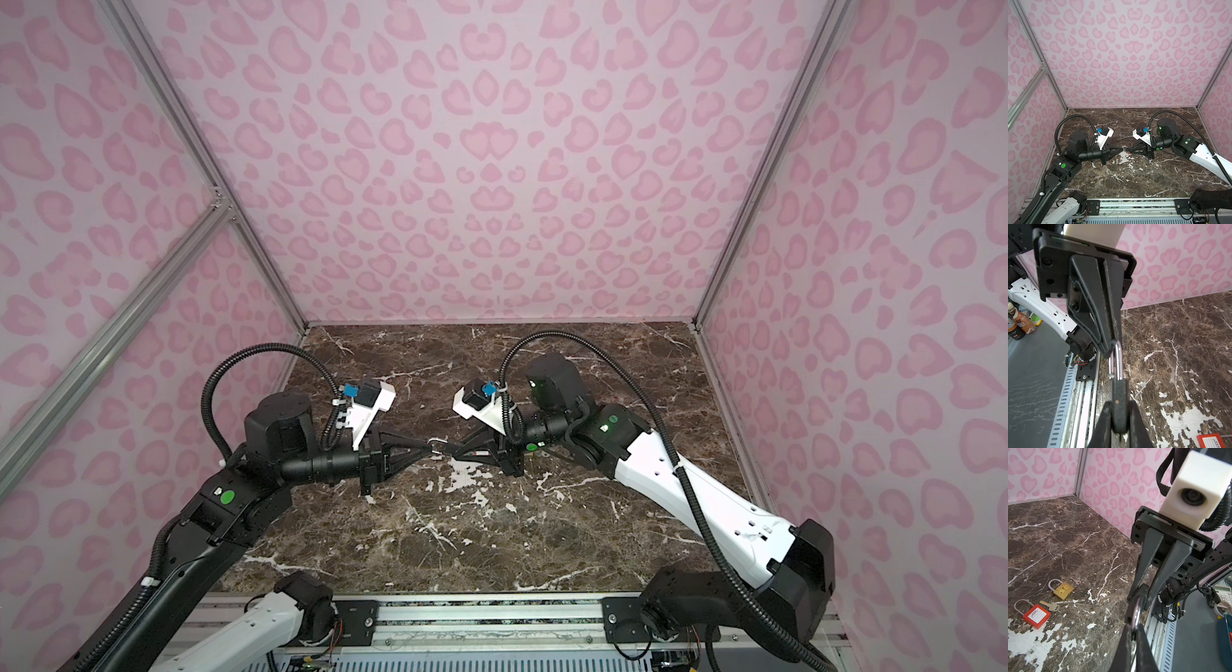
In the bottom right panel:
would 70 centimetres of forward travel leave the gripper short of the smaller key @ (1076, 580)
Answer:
no
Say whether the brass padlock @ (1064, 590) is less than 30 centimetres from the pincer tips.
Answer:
no
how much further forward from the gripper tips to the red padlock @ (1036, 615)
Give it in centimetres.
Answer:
about 16.6 centimetres
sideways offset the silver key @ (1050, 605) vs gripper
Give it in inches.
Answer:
left by 9.1 inches
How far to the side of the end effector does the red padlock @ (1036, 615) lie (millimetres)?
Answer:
left by 239 millimetres
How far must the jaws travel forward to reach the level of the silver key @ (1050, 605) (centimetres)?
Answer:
about 20.9 centimetres
